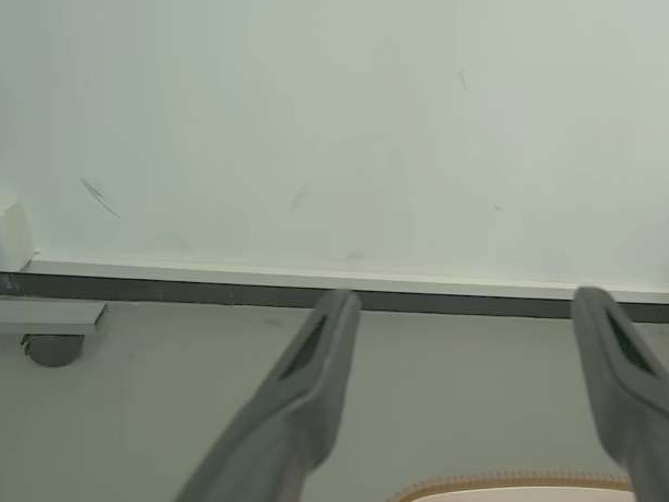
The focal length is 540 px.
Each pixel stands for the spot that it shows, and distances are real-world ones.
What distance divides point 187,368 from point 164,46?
1.328 ft

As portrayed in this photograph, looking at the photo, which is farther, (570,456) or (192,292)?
(192,292)

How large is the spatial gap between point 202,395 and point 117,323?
200 mm

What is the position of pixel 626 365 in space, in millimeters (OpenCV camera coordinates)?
(45, 18, 76)

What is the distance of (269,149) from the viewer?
73.5 centimetres

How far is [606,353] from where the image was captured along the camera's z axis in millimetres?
80

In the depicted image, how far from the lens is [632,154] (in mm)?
675

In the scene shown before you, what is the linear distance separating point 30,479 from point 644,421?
27.87 inches

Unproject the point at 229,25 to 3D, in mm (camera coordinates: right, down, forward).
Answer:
(-117, -260, 657)

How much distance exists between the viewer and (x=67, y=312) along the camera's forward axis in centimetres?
74.5

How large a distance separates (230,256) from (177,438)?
26.7cm

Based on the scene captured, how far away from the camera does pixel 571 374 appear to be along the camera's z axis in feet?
2.40

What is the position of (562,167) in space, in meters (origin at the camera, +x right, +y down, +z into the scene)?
(0.314, -0.117, 0.699)

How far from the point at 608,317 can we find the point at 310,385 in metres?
0.05

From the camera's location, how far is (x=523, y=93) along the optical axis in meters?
0.65

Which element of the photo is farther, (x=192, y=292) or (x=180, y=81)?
(x=192, y=292)

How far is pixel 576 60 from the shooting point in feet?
2.04

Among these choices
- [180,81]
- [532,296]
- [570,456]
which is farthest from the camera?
[532,296]

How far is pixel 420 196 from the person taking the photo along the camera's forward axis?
748 millimetres

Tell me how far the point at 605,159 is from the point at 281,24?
45.1 centimetres

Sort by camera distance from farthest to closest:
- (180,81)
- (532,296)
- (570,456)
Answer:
(532,296) → (180,81) → (570,456)

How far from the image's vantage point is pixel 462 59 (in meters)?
0.64

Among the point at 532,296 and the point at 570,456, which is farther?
the point at 532,296
